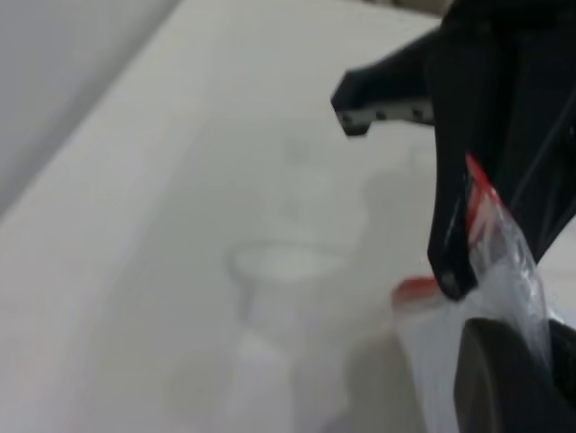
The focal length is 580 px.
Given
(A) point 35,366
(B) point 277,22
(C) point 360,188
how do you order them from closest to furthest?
(A) point 35,366 < (C) point 360,188 < (B) point 277,22

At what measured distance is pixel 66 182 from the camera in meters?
0.400

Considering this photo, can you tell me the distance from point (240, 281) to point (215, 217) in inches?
2.19

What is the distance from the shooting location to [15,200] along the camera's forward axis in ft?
1.267

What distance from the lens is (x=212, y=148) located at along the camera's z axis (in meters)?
0.441

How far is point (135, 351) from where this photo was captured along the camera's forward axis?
0.312 meters

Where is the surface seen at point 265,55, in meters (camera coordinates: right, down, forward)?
(-0.021, -0.149, 0.546)

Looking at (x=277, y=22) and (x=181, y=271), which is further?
(x=277, y=22)

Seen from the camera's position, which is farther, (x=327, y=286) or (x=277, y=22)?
(x=277, y=22)

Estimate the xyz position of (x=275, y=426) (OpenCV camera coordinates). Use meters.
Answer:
(-0.006, 0.103, 0.288)

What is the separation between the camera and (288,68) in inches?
21.09

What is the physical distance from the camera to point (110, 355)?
30.8 centimetres

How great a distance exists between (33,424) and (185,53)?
35.5cm

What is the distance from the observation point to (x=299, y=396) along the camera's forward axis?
30.1cm

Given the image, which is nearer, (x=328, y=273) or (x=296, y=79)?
(x=328, y=273)

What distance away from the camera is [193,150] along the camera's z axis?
0.436 m

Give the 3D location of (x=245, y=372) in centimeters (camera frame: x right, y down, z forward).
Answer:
(-2.3, 8.3, 31.1)

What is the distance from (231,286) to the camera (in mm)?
348

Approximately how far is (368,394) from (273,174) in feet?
0.593

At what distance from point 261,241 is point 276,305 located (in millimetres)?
51

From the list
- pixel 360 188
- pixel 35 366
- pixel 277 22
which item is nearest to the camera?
pixel 35 366

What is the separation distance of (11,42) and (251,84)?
20.2cm

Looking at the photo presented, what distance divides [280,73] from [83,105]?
175 mm
